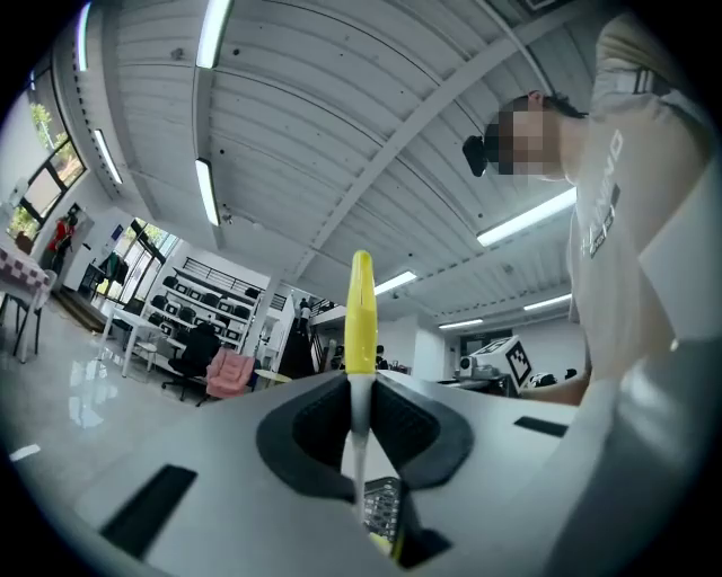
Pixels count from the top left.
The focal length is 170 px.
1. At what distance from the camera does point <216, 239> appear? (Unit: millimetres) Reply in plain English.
The z-distance from the camera to point <216, 239> is 2757 mm.
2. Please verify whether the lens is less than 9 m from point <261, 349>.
Yes.
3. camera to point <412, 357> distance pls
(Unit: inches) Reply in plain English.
The estimated depth of point <412, 357> from the camera is 162.7 in.
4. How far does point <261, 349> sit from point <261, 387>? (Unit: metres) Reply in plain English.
The estimated distance from point <261, 349> to point <261, 387> is 3.957 m.
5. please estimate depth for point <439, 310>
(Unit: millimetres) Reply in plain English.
The depth of point <439, 310> is 4384 mm.
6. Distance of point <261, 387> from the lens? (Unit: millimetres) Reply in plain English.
In this image, the depth of point <261, 387> is roughly 2405 mm.
